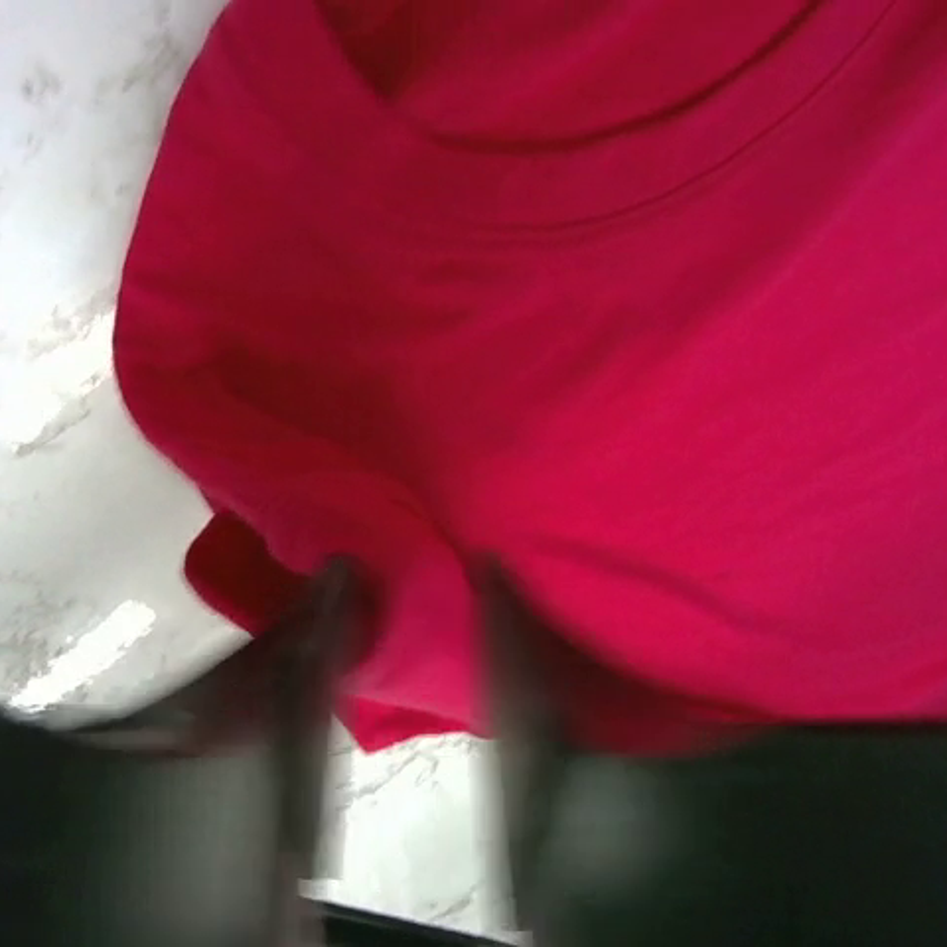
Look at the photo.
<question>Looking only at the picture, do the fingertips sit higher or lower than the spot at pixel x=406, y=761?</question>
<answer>The fingertips are higher in the picture.</answer>
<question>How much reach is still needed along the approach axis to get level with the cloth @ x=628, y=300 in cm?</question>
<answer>9.1cm ahead.</answer>
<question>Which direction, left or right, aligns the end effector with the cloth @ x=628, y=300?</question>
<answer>I'd say right.</answer>
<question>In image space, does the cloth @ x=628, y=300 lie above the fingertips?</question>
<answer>Yes.</answer>
